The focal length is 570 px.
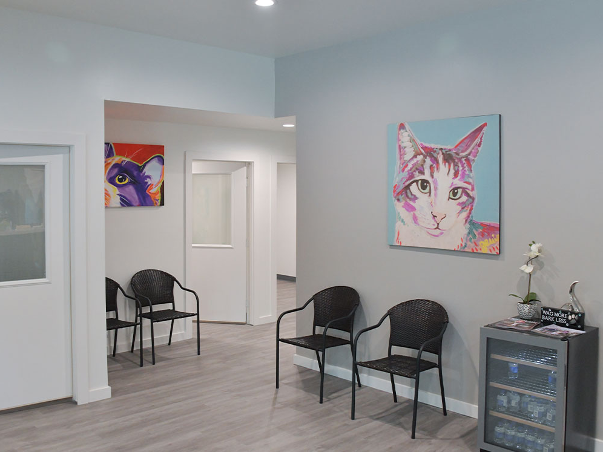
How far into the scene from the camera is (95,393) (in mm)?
4148

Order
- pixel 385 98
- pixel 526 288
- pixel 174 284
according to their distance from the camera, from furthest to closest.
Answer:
pixel 174 284 → pixel 385 98 → pixel 526 288

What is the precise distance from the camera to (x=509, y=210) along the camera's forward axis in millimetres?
3641

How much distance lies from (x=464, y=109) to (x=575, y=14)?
85 centimetres

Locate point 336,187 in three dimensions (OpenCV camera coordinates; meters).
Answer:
(0.29, -0.31, 4.69)

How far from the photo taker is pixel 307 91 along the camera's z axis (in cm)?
491

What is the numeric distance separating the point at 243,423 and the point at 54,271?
170 cm

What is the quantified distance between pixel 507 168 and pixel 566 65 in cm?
69

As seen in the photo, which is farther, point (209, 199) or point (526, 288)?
point (209, 199)

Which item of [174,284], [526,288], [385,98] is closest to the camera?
[526,288]

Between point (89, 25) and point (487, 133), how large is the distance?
2.87 m

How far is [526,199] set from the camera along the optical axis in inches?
140

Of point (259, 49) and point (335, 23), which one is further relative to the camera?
point (259, 49)

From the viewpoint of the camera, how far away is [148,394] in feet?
14.1

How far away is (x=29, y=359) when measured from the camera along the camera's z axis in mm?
3942

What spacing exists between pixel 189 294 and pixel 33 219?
7.65 feet

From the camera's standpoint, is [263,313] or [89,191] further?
[263,313]

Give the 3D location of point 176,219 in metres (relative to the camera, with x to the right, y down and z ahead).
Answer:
(-1.28, -0.06, 5.83)

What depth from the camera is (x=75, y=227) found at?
4.03 m

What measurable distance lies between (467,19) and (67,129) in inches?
112

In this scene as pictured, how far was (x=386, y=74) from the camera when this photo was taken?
4322 mm

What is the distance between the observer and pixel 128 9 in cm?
379

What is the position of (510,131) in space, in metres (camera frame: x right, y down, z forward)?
(1.32, -0.60, 3.63)
